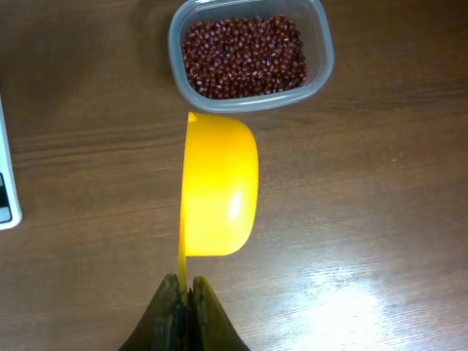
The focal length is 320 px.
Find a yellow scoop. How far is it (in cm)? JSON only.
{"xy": [221, 165], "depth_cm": 10.8}
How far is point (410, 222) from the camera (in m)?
0.390
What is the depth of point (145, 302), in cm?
36.6
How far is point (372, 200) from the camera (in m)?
0.388
